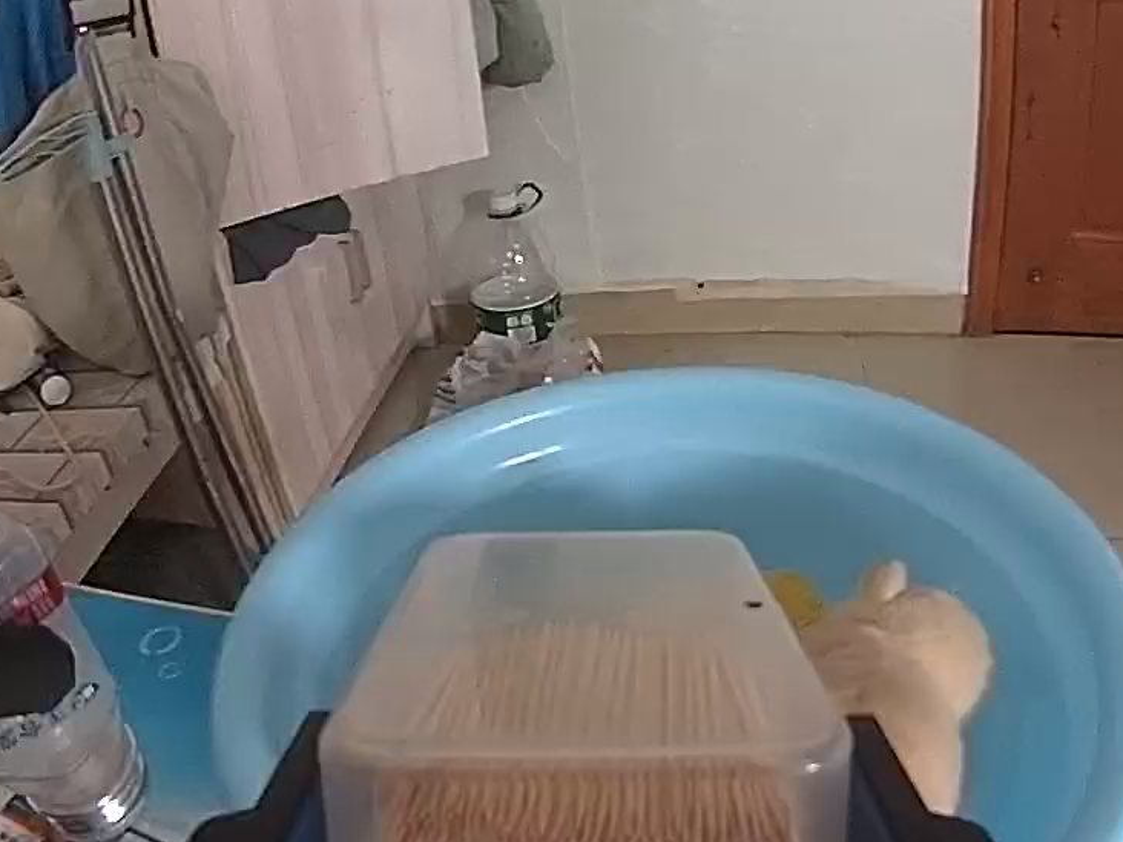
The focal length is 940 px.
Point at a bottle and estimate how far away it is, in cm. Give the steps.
Position in the image: (513, 295)
Endpoints: (496, 192), (524, 343)
Size in pixels = √((524 − 496)² + (343 − 192)²) = 154 px
Physical size ≈ 25.9 cm
Distance = focal length × physical size ÷ size in pixels = 940 × 25.9 ÷ 154 = 158.1 cm
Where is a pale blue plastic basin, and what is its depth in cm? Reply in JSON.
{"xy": [829, 476], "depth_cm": 32.5}
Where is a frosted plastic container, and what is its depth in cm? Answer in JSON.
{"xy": [556, 683], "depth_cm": 12.0}
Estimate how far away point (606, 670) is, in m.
0.121
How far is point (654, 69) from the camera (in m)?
1.438
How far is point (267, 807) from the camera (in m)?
0.093
